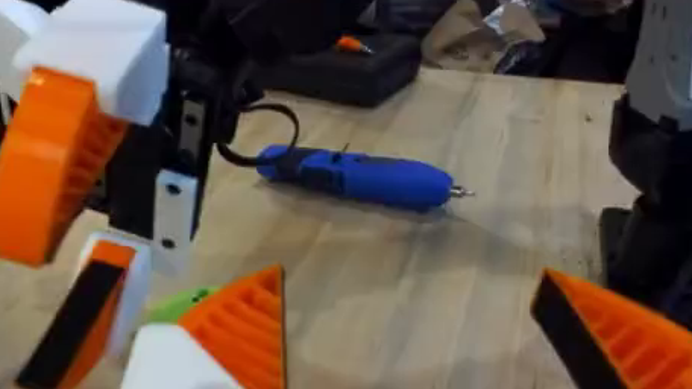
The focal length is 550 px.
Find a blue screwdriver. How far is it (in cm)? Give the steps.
Pixel: (396, 183)
Edge pixels: (362, 200), (370, 155)
Size in the image = √((370 − 362)² + (200 − 155)²) = 46 px
Actual size ≈ 4.5 cm
Depth = focal length × actual size ÷ size in the image = 550 × 4.5 ÷ 46 = 53.8 cm
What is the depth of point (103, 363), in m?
0.400
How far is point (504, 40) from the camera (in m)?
1.510
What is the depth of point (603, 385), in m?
0.133
